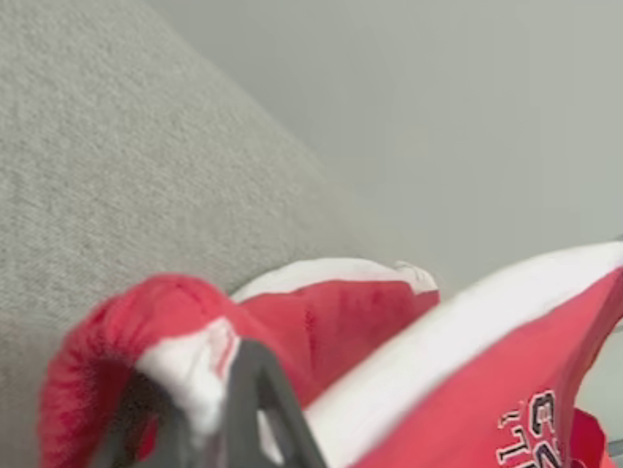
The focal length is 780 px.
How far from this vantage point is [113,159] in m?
0.22

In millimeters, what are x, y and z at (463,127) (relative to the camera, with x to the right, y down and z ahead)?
(153, -106, 827)

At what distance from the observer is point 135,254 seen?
208mm

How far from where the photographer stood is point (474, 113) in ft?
2.65

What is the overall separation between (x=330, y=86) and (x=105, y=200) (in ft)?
1.83

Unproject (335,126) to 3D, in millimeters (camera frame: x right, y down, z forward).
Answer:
(22, -106, 794)

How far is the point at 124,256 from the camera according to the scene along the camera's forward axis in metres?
0.20

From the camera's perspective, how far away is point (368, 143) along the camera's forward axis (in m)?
0.83

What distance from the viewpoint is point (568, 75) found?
2.576 ft

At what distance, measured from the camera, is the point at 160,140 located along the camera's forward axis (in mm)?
256

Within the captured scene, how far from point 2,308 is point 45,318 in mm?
12

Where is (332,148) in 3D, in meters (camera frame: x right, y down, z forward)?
(0.020, -0.087, 0.822)

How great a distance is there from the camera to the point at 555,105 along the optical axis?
0.82 meters

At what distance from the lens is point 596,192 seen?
0.95 metres
